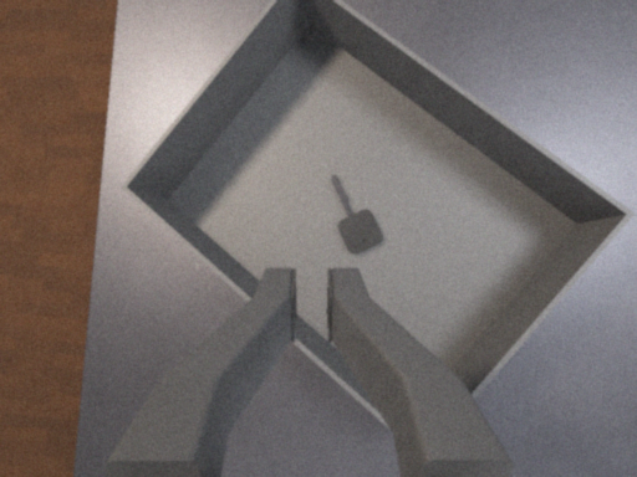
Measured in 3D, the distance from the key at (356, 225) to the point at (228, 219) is 10.0 centimetres.
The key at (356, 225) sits 29.6 centimetres from the camera.
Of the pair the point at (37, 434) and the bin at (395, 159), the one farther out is the point at (37, 434).
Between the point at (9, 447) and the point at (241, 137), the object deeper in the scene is the point at (9, 447).
